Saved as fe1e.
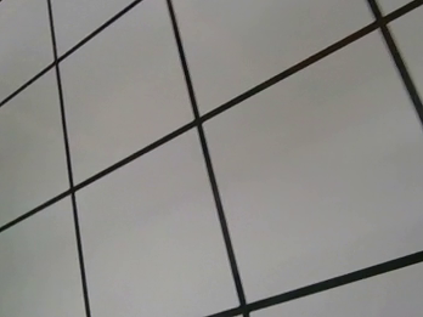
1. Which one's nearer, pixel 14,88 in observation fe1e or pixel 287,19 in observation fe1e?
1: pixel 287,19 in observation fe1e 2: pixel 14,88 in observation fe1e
1
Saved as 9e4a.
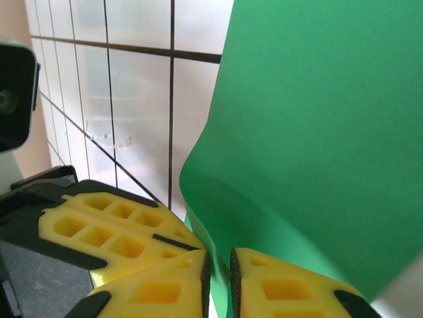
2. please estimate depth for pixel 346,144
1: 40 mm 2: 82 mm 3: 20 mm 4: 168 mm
2
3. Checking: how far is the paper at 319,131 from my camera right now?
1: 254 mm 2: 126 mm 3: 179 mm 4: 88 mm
4
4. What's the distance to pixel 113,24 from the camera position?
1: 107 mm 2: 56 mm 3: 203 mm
3
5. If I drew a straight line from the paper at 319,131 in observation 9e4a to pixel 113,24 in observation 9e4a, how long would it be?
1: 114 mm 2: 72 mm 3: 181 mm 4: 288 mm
3
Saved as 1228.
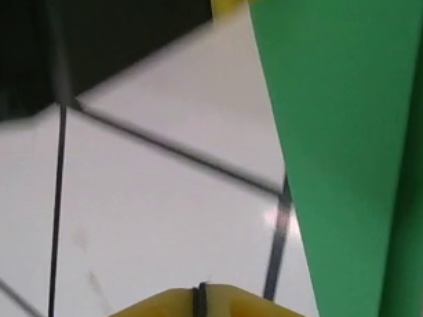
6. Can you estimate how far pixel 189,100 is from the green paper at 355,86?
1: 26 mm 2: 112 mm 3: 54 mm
3
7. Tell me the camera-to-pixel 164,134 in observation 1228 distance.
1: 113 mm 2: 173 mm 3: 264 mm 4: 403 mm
2
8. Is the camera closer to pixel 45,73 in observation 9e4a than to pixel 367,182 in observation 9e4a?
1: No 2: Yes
1
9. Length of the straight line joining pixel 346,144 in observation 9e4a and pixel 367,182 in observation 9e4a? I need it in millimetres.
13 mm.
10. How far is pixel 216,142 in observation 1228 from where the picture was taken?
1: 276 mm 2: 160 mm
2
